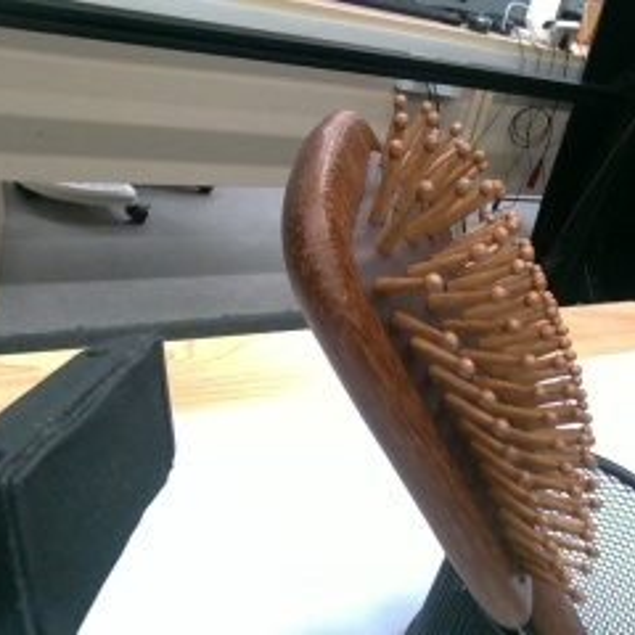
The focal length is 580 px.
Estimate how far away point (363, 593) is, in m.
0.257
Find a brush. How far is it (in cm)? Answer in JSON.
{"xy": [427, 302], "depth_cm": 9.1}
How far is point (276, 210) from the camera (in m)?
2.082
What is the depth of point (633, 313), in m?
0.584
